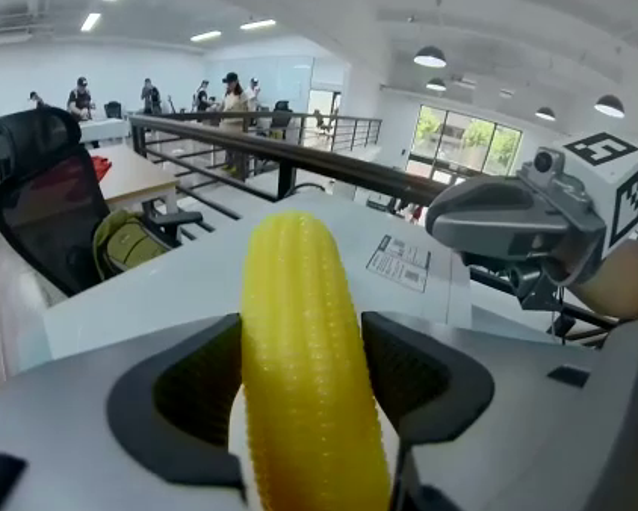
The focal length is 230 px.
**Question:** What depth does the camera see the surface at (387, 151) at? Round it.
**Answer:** It's roughly 628 cm from the lens.

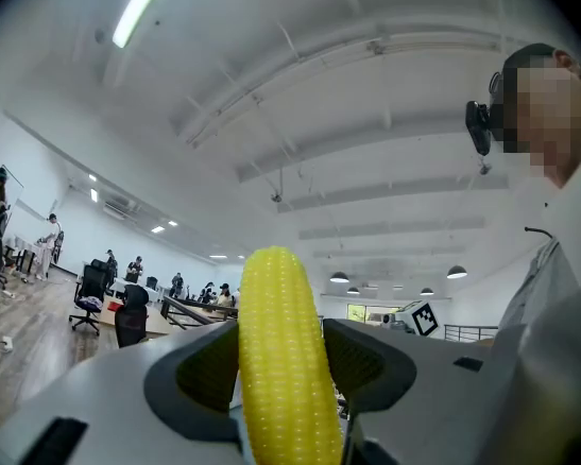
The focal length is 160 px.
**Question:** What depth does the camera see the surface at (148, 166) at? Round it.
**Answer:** It's roughly 167 cm from the lens.

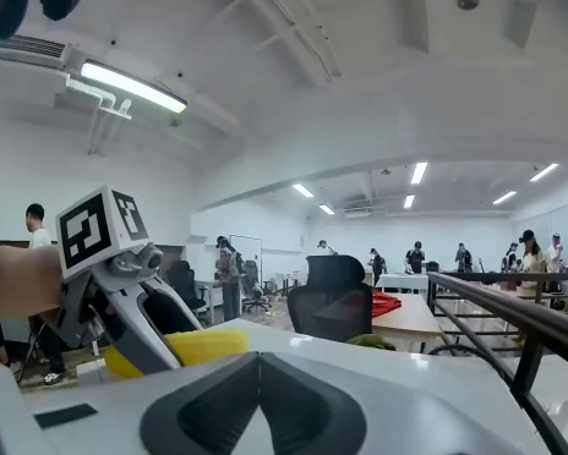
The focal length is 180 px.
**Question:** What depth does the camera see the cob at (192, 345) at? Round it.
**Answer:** It's roughly 13 cm from the lens.

